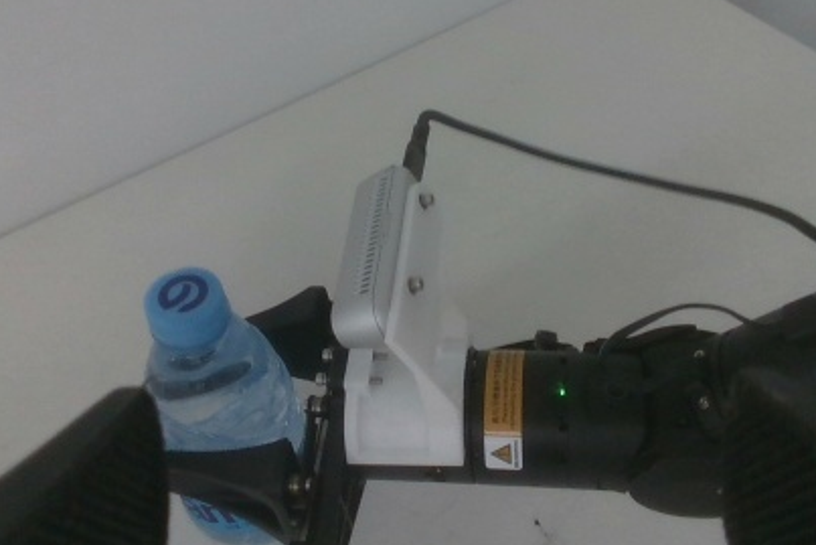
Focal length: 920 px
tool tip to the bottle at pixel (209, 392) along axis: 20.1 cm.
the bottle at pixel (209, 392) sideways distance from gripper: Left 8.1 cm.
